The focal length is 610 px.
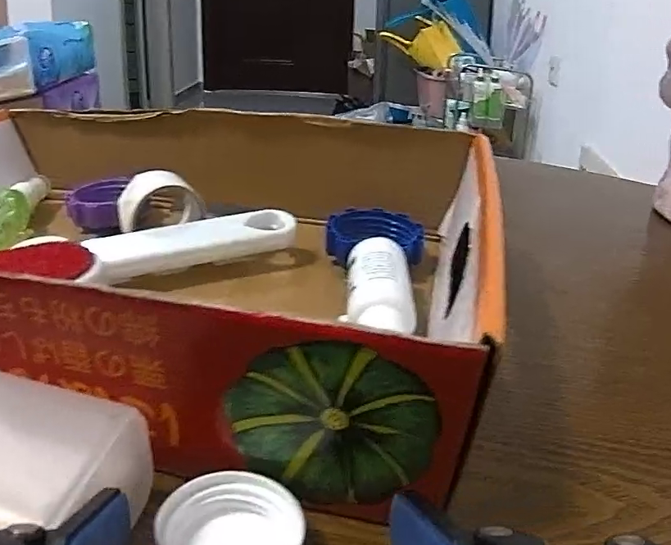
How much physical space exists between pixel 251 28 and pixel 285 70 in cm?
43.8

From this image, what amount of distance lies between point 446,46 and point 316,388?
251.9cm

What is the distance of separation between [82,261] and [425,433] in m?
0.179

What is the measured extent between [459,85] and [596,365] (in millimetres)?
1839

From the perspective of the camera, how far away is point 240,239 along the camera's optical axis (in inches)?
12.02

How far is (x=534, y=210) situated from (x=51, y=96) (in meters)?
0.409

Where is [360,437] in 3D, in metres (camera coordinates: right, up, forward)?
(0.007, -0.044, 0.159)

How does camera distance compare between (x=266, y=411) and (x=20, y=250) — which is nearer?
(x=266, y=411)

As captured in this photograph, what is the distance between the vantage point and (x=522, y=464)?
205mm

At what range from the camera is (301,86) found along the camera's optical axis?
15.344ft

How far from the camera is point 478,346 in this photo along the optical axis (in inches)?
5.57

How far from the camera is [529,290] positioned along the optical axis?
1.067ft

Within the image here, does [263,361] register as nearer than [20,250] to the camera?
Yes

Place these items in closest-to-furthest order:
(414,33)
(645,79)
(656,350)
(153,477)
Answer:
(153,477), (656,350), (645,79), (414,33)

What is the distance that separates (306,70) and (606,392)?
468.0cm

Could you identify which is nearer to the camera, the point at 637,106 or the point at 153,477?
the point at 153,477

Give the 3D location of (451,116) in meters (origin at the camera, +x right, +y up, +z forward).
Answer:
(0.422, 0.563, 2.121)

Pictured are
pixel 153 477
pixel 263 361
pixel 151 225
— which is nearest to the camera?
pixel 263 361

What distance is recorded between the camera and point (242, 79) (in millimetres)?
4676

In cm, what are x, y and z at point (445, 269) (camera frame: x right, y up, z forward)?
(5.4, 0.2, 29.6)

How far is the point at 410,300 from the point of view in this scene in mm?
253

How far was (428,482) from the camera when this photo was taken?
162mm

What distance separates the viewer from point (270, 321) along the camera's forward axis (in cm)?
14.8
